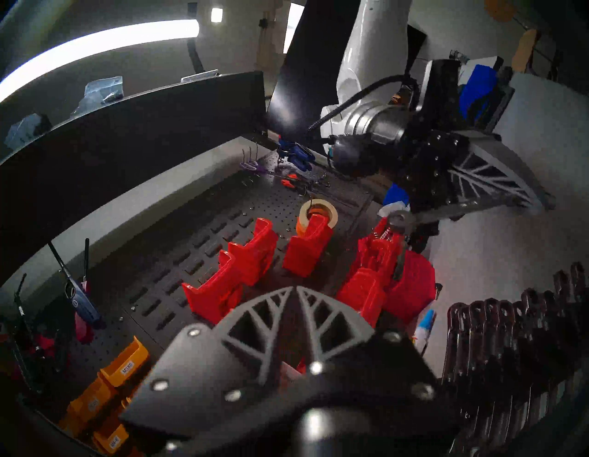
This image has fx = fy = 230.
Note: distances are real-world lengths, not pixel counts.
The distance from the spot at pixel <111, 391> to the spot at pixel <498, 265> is 65 cm.
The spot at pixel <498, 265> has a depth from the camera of 27 cm.
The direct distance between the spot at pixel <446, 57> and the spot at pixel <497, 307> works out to 247 cm.
